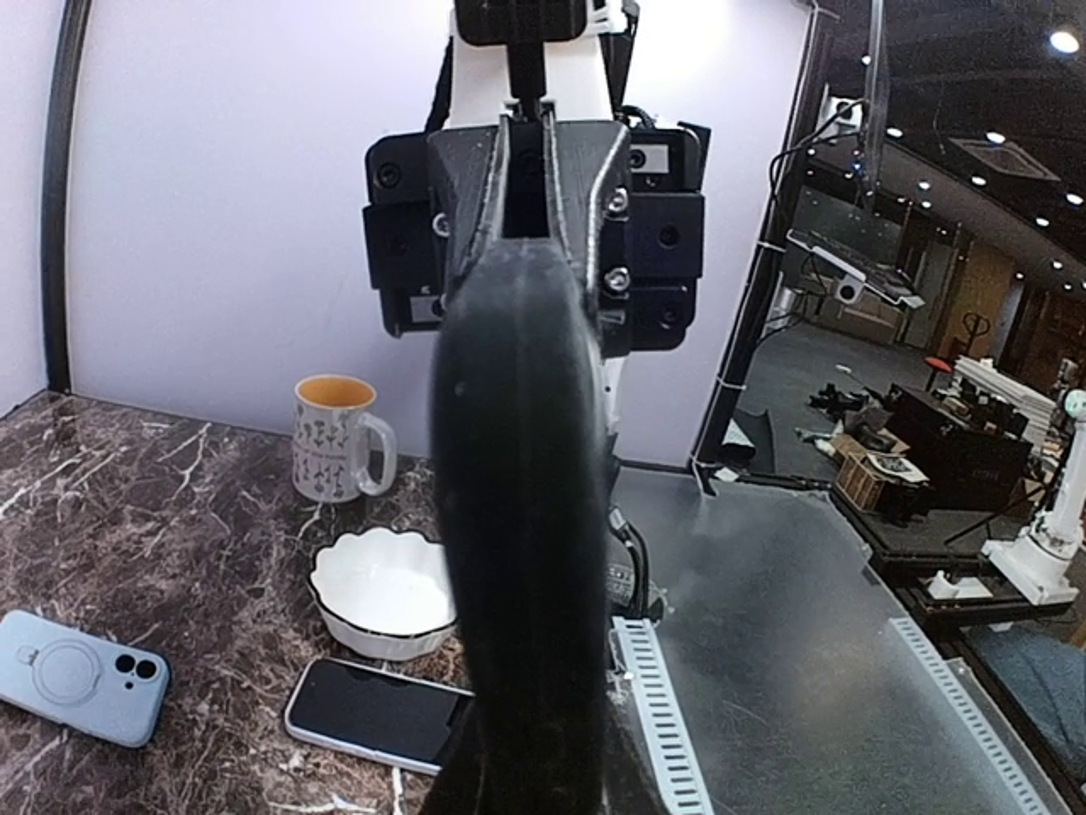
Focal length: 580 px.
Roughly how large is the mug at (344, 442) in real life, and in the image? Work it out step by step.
True size ≈ 13.8 cm
Endpoints: (344, 376), (344, 501)
Apparent size = 501 − 376 = 125 px
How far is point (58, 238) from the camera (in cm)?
63.6
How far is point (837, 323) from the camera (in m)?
5.47
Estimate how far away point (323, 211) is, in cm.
68.0
